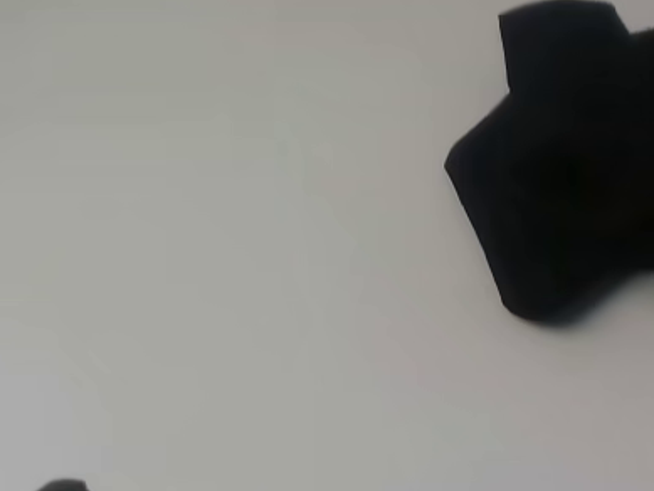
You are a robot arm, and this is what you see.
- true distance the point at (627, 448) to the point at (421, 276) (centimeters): 12.4
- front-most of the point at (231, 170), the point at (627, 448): point at (627, 448)
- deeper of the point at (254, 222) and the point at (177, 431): point at (254, 222)
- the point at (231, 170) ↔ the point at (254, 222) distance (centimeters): 3.8
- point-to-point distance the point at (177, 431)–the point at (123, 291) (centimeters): 8.0
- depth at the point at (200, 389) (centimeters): 45.3
